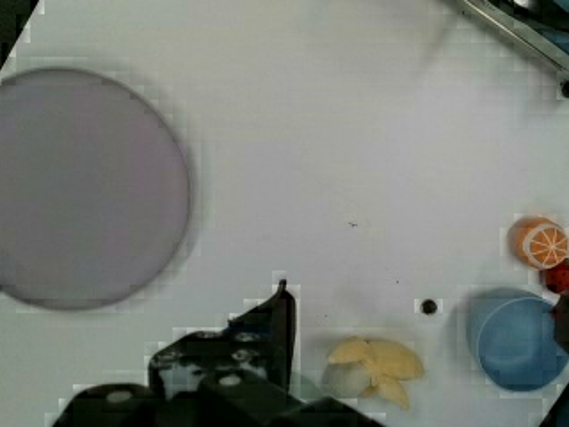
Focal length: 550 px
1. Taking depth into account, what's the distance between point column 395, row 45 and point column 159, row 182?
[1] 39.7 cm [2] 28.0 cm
[2]
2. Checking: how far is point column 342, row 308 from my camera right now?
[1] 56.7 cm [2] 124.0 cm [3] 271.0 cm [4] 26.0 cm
[1]
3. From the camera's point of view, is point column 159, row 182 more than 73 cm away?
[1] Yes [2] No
[2]
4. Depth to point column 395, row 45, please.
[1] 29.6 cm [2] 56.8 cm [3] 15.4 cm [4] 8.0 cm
[2]
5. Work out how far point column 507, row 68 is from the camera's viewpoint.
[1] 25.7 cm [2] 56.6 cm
[2]
